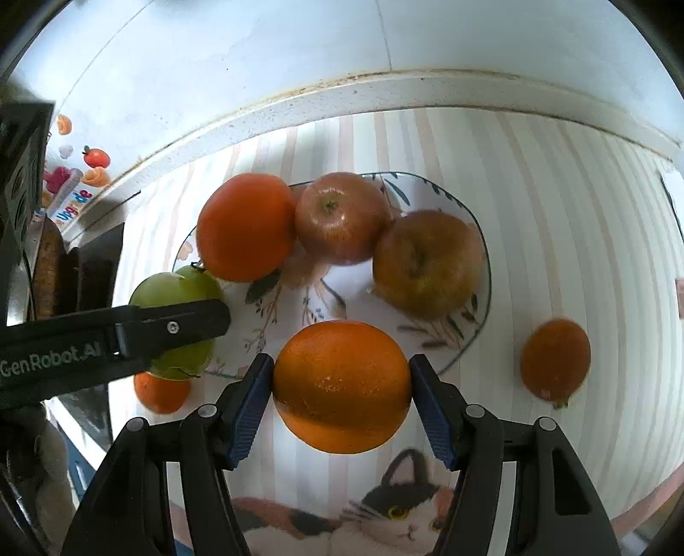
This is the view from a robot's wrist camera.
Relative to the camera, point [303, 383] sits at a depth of 3.6 in.
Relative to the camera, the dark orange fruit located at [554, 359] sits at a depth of 4.5 in.
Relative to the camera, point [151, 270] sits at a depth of 10.9 in.
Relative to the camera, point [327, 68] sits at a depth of 7.7 in.
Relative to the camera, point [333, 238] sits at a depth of 5.9 in.
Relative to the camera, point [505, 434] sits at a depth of 2.4 in.
